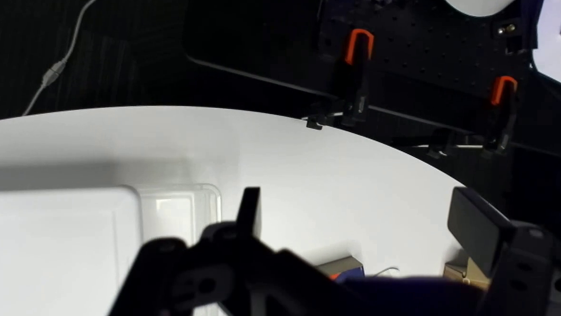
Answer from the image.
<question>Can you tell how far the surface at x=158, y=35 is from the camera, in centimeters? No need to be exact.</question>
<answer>123 cm.</answer>
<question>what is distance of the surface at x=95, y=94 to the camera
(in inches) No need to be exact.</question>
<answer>47 in.</answer>
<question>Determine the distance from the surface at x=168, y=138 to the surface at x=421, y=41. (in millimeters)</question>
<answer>361 mm.</answer>
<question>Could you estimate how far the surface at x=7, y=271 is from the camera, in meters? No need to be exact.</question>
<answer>0.34 m.</answer>
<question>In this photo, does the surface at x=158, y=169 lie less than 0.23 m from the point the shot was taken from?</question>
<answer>No.</answer>
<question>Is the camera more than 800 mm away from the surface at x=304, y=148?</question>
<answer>No.</answer>
